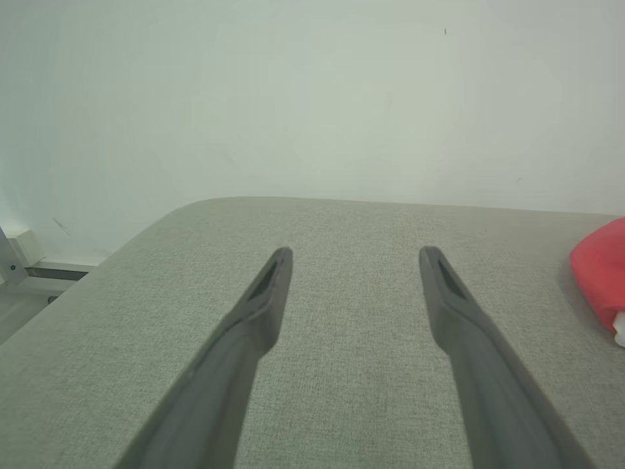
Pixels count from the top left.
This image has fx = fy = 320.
the surface at (x=86, y=222)-the surface at (x=267, y=332) closer to camera	the surface at (x=267, y=332)
the surface at (x=15, y=77) depth from viewpoint	681mm
viewer distance to the surface at (x=594, y=393)	180mm
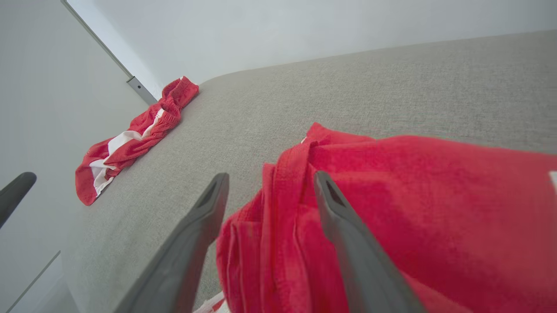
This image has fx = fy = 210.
the surface at (x=495, y=133)-the surface at (x=473, y=31) closer to camera	the surface at (x=495, y=133)
the surface at (x=265, y=13) depth from viewpoint	493mm
viewer distance to the surface at (x=152, y=290)	55mm
